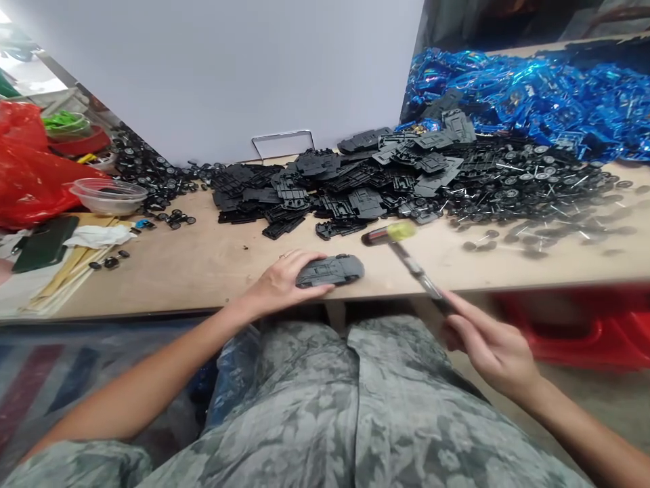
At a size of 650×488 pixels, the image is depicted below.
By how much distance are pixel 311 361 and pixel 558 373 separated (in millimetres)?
1208

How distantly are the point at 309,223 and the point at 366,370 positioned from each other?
32.6cm

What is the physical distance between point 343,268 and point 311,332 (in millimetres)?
218

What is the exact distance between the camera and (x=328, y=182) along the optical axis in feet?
1.483

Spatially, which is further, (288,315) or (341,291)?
(288,315)

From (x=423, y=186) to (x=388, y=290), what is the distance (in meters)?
0.276

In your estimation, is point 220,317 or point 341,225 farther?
point 341,225

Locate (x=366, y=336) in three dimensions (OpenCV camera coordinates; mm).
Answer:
(69, 201, 346)

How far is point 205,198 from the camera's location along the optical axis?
0.530 m

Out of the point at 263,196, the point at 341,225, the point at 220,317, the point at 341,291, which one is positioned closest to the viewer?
the point at 220,317

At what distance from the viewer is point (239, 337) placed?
629 millimetres

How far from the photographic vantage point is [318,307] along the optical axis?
0.523 meters

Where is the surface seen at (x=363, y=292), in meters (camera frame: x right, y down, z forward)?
(0.063, 0.105, 0.342)

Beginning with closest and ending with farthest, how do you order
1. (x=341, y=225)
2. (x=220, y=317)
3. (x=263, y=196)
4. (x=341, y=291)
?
1. (x=220, y=317)
2. (x=341, y=291)
3. (x=341, y=225)
4. (x=263, y=196)

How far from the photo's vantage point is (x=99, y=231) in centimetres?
44.9

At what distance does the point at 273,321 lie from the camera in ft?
1.390

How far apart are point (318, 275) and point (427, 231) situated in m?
0.242

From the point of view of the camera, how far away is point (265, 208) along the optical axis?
46.5cm

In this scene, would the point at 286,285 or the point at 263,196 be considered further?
the point at 263,196

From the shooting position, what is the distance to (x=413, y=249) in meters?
0.386

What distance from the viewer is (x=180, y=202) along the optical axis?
53.2cm

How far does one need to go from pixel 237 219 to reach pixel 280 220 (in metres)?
0.109

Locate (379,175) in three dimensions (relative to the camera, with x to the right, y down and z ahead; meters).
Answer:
(0.115, -0.190, 0.439)
